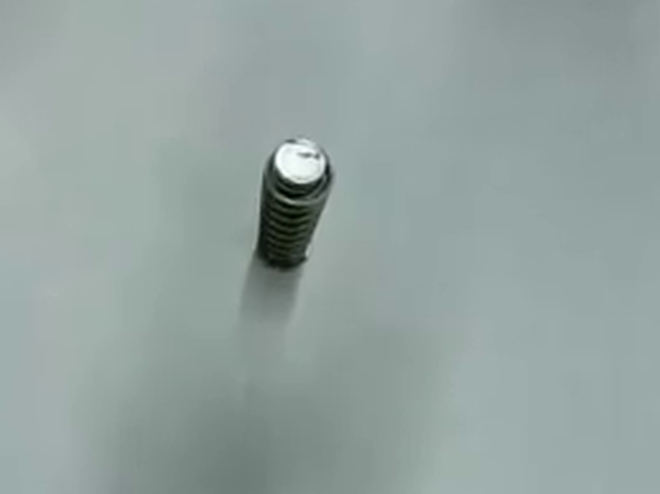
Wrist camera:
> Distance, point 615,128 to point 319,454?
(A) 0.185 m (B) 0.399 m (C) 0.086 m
A
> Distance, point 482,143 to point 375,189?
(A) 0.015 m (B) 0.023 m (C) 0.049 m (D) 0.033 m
C
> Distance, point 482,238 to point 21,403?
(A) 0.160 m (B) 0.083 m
A
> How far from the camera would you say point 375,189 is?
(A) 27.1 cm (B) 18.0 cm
B
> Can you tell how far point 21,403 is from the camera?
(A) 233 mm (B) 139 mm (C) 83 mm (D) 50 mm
B
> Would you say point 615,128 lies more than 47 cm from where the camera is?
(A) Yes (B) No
B
